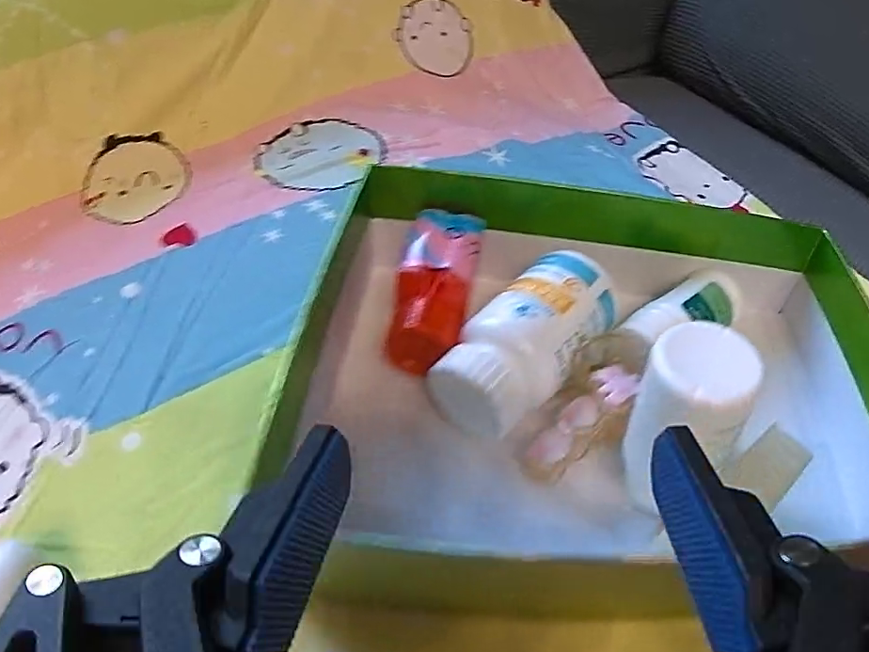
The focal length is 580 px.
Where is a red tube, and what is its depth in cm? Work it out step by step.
Pixel: (428, 306)
Edge pixels: (395, 285), (469, 300)
Size in the image = sqrt((469 - 395)^2 + (300 - 285)^2) = 76 px
Physical size: about 3.6 cm
Distance = focal length * physical size / size in the image = 580 * 3.6 / 76 = 27.5 cm
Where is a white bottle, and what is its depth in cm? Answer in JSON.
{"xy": [527, 343], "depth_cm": 24.9}
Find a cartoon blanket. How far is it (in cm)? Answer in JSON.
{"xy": [66, 202], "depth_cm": 34.8}
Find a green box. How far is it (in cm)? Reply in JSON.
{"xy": [592, 202], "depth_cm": 30.6}
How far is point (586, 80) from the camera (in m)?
0.576
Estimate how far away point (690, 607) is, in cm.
19.3
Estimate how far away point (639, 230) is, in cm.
31.8
